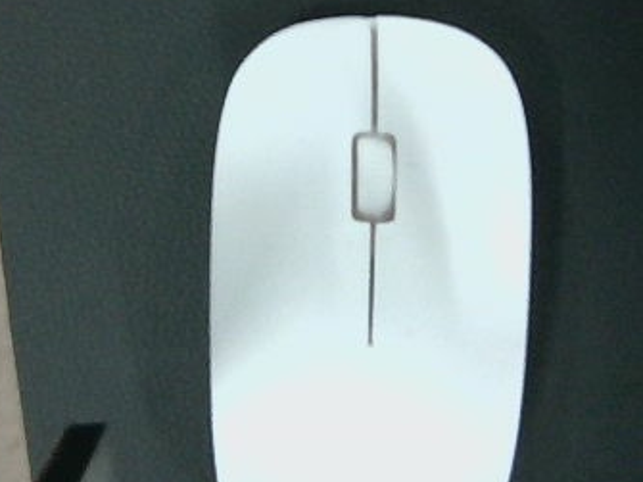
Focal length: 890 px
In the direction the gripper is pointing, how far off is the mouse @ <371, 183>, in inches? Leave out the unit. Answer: 0.3
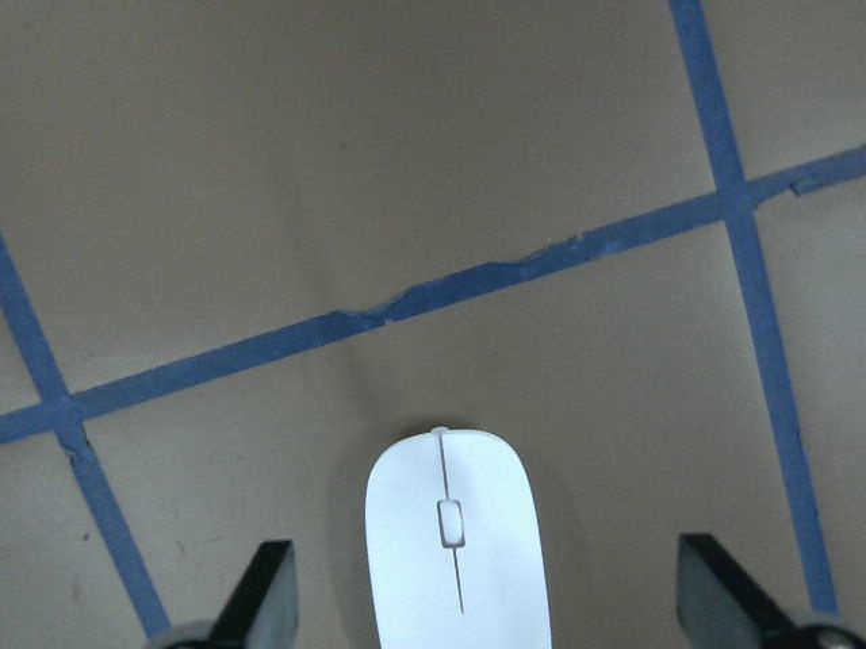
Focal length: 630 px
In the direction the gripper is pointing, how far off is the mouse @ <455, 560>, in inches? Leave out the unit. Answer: 1.7
